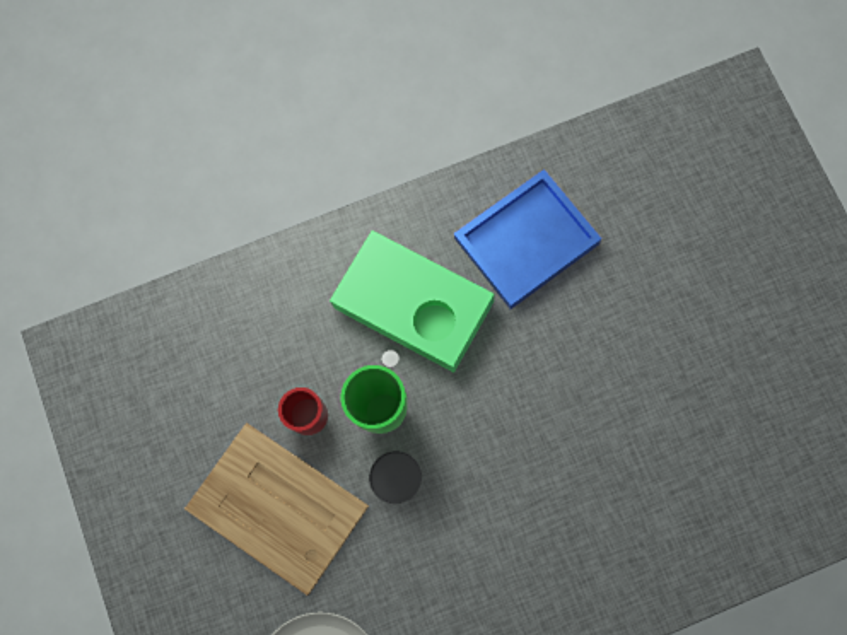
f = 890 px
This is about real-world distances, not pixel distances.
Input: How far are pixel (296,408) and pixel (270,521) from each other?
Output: 5 inches
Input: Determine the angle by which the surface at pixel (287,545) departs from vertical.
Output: 90°
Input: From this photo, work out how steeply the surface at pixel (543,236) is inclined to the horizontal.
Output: 0°
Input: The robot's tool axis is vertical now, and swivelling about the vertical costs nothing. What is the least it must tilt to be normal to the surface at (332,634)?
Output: 2°
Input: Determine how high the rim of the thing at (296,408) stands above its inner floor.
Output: 2 inches
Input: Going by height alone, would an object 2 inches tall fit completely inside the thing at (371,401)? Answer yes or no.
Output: Yes
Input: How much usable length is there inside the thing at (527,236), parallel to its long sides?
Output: 5 inches
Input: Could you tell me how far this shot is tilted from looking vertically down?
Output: 16°
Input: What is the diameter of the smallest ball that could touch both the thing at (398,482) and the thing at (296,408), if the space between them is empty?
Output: 3 inches
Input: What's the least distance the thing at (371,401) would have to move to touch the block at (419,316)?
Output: 2 inches
